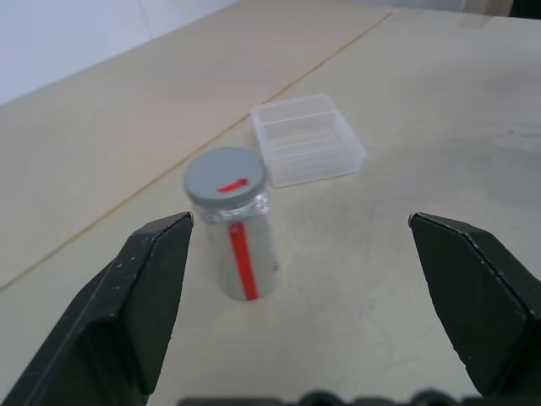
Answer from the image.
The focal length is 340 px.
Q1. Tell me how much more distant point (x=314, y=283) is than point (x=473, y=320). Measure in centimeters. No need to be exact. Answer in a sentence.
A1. The additional distance from the camera to point (x=314, y=283), beyond point (x=473, y=320), is 19 cm.

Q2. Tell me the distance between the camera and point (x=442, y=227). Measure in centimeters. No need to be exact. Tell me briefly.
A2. The depth of point (x=442, y=227) is 8 cm.

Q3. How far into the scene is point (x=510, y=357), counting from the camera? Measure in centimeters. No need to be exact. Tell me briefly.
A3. From the lens, point (x=510, y=357) is about 6 cm away.

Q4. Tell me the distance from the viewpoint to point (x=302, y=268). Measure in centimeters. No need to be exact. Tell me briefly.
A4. The camera is separated from point (x=302, y=268) by 27 cm.

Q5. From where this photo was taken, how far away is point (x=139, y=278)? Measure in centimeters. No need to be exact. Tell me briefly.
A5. The camera's distance to point (x=139, y=278) comes out to 6 cm.

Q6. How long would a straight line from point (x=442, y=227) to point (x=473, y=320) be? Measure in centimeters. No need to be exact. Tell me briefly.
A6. Going straight from point (x=442, y=227) to point (x=473, y=320) covers 2 cm.

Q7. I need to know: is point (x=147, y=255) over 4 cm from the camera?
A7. Yes

